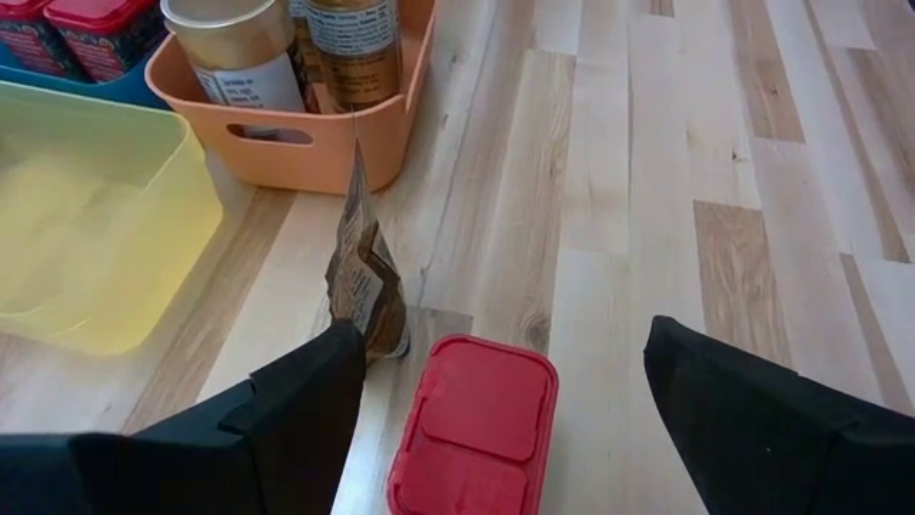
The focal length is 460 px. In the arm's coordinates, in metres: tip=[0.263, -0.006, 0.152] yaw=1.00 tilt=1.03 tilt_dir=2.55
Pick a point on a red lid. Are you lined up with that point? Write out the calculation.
Red lid: at (472, 444)
Spot straight below the gripper: (486, 427)
Error right in the picture: about -0.005 m
Error up in the picture: about -0.005 m
Picture right, in the arm's axes = (cos(yaw), sin(yaw)) = (cos(1.00), sin(1.00)) = (0.540, 0.841)
Picture up, in the arm's axes = (-sin(yaw), cos(yaw)) = (-0.841, 0.540)
Move = error right * picture right + error up * picture up = -0.005 * (0.540, 0.841) + (-0.005) * (-0.841, 0.540) = (0.002, -0.007) m
Target = tip + move = (0.263, -0.006) + (0.002, -0.007) = (0.265, -0.013) m
Length of the move = sqrt(0.002^2 + (-0.007)^2) = 0.007 m
Lined up (within 0.02 m)? 0.007 < 0.02, so yes
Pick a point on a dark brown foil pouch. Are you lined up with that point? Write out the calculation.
Dark brown foil pouch: at (363, 279)
Spot straight below the gripper: (486, 427)
Error right in the picture: about -0.053 m
Error up in the picture: about 0.071 m
Picture right, in the arm's axes = (cos(yaw), sin(yaw)) = (cos(1.00), sin(1.00)) = (0.540, 0.841)
Picture up, in the arm's axes = (-sin(yaw), cos(yaw)) = (-0.841, 0.540)
Move = error right * picture right + error up * picture up = -0.053 * (0.540, 0.841) + 0.071 * (-0.841, 0.540) = (-0.088, -0.006) m
Target = tip + move = (0.263, -0.006) + (-0.088, -0.006) = (0.175, -0.012) m
Length of the move = sqrt((-0.088)^2 + (-0.006)^2) = 0.088 m
Lined up (within 0.02 m)? 0.088 >= 0.02, so no
